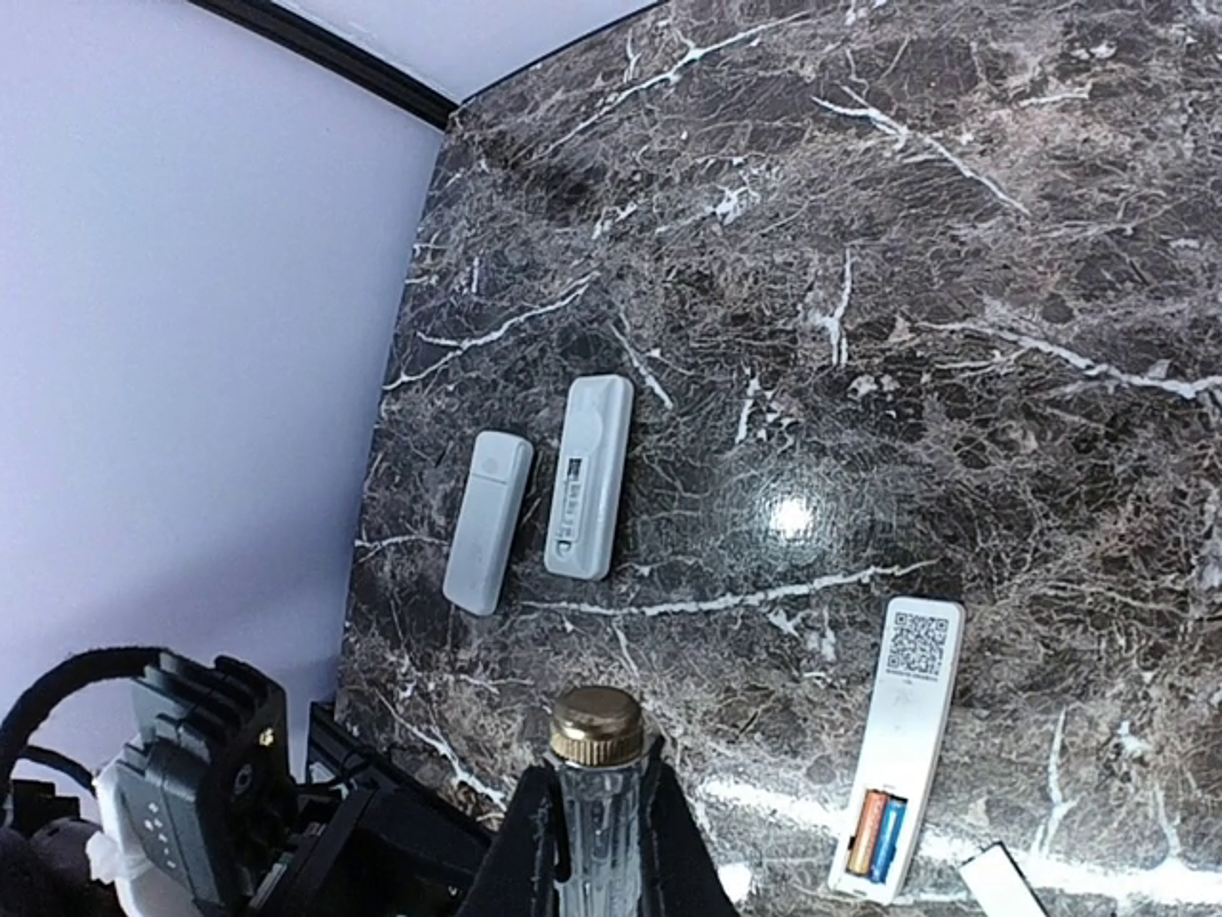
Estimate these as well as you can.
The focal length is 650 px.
Input: What distance is the QR-code label from the camera at in m? Roughly is fine.
Output: ~0.26 meters
Input: Is the blue battery nearer the camera than the remote at (503, 457), or is it the reverse?
Output: the blue battery
Input: How long is the remote at (503, 457), as best you can tell in m? Roughly is fine.
Output: ~0.13 meters
